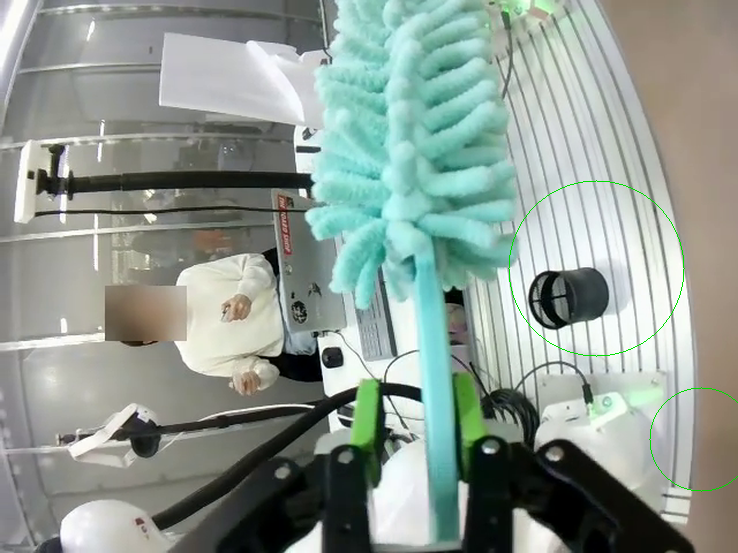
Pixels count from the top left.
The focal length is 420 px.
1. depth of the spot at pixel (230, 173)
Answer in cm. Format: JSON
{"estimate_cm": 41.3}
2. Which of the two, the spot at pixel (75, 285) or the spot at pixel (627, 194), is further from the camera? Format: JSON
{"estimate": "spot at pixel (75, 285)"}
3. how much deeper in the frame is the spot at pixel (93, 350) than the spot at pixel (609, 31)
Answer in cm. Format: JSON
{"estimate_cm": 202.5}
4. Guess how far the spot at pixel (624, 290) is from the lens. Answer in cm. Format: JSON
{"estimate_cm": 48.9}
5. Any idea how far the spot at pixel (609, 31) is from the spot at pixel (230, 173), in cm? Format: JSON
{"estimate_cm": 54.4}
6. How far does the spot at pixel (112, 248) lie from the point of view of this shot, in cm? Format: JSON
{"estimate_cm": 260.9}
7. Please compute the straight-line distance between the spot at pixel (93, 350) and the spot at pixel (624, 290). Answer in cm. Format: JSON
{"estimate_cm": 297.3}
